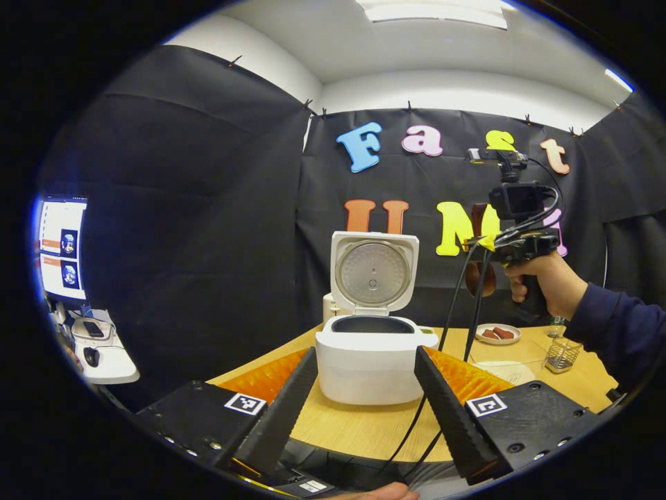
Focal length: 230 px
the rice cooker at pixel column 370, row 361 or the point at column 300, row 239 farther away:
the point at column 300, row 239
3D dist the rice cooker at pixel column 370, row 361 to the point at column 204, row 199:
871 mm
the point at column 210, row 232 camera range:
819 mm
excess range of the point at column 286, row 173 relative to the point at column 204, row 199:
337 mm
the small plate at pixel column 498, row 334 depth (from camera):
631 mm
closest between the point at column 336, row 202 and the point at column 191, row 224:
the point at column 191, row 224
Euclidean the point at column 210, row 232–the small plate at pixel column 498, row 334:
1252 mm
